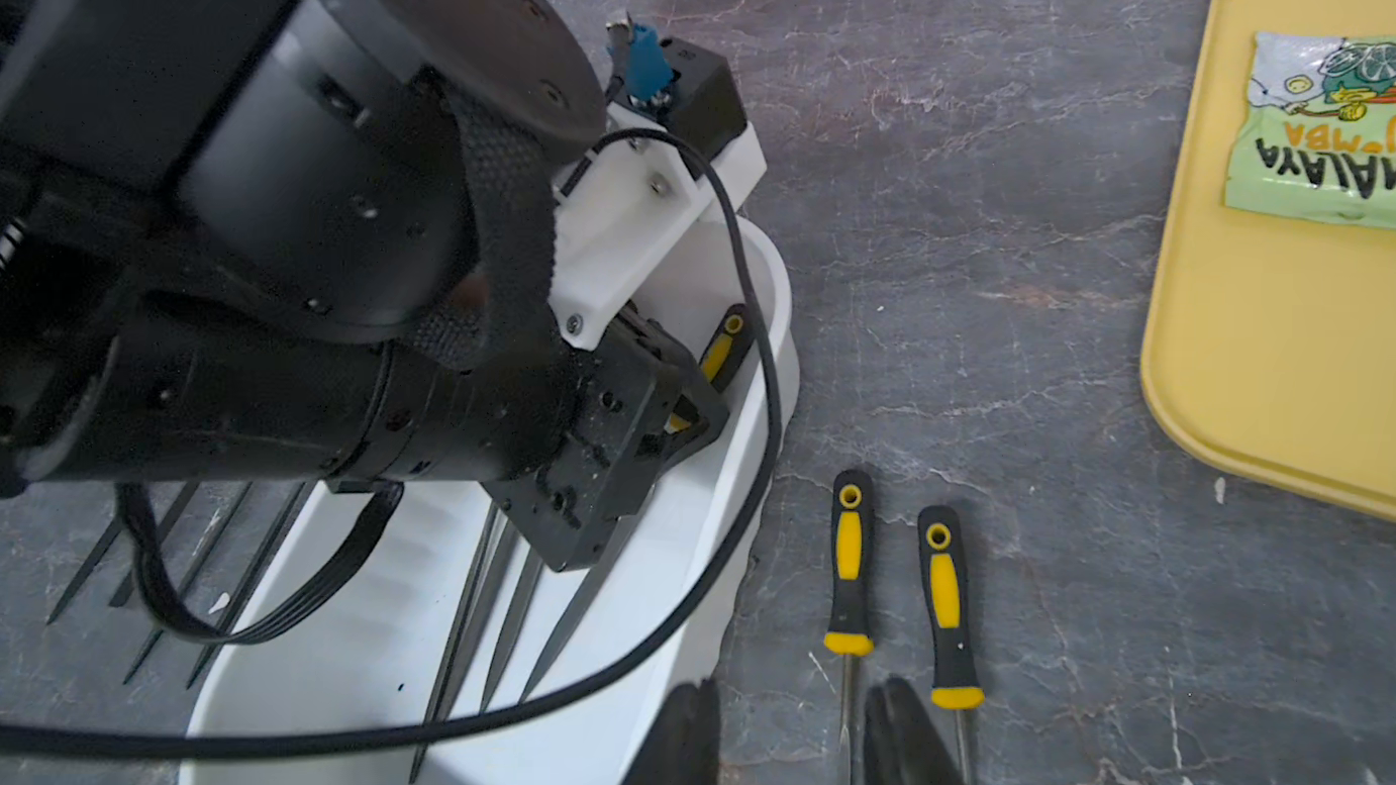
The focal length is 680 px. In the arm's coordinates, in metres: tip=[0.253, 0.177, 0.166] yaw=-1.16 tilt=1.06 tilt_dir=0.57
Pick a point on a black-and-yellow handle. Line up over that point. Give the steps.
Black-and-yellow handle: pixel (939, 528)
Spot straight below the gripper: (922, 760)
Offset right in the picture ≈ 0.015 m
Offset up in the picture ≈ 0.065 m
Picture right, in the arm's axes = (cos(yaw), sin(yaw)) = (cos(-1.16), sin(-1.16)) = (0.399, -0.917)
Picture up, in the arm's axes = (-sin(yaw), cos(yaw)) = (0.917, 0.399)
Move = offset right × picture right + offset up × picture up = 0.015 × (0.399, -0.917) + 0.065 × (0.917, 0.399) = (0.066, 0.012) m
Target = tip + move = (0.253, 0.177) + (0.066, 0.012) = (0.319, 0.189) m
Distance to move = √(0.066² + 0.012²) = 0.067 m
Lined up before the move (within 0.02 m)? 0.067 ≥ 0.02, so no
